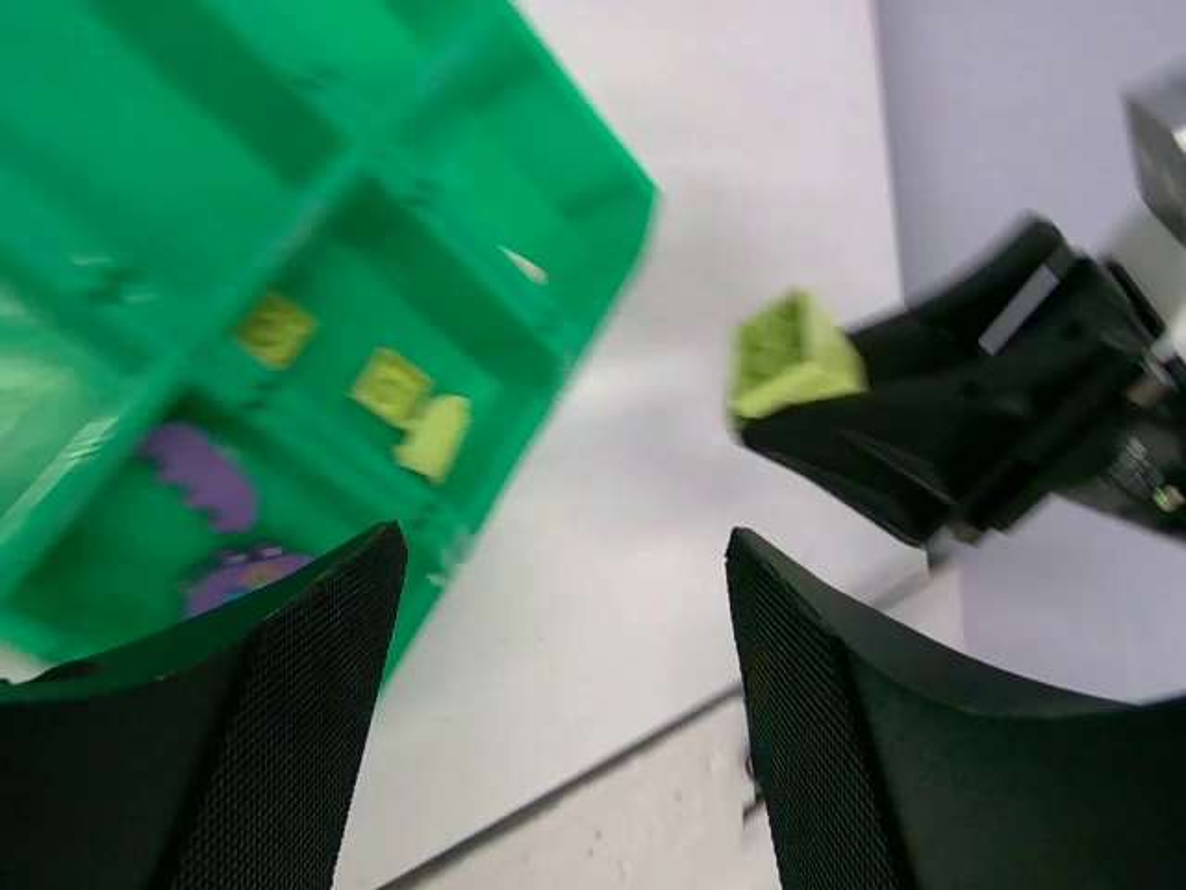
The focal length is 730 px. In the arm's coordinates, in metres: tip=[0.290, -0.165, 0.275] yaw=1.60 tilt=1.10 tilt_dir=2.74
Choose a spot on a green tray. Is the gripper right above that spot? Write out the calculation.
Green tray: pixel (390, 177)
Spot straight below the gripper: (256, 511)
Offset right in the image ≈ 0.038 m
Offset up in the image ≈ 0.152 m
Image right, in the arm's axes = (cos(yaw), sin(yaw)) = (cos(1.60), sin(1.60)) = (-0.029, 1.000)
Image up, in the arm's axes = (-sin(yaw), cos(yaw)) = (-1.000, -0.029)
Move = offset right × image right + offset up × image up = 0.038 × (-0.029, 1.000) + 0.152 × (-1.000, -0.029) = (-0.153, 0.034) m
Goal = tip + move = (0.290, -0.165) + (-0.153, 0.034) = (0.137, -0.131) m
Distance to move = √((-0.153)² + 0.034²) = 0.157 m
Lined up (within 0.02 m)? 0.157 ≥ 0.02, so no
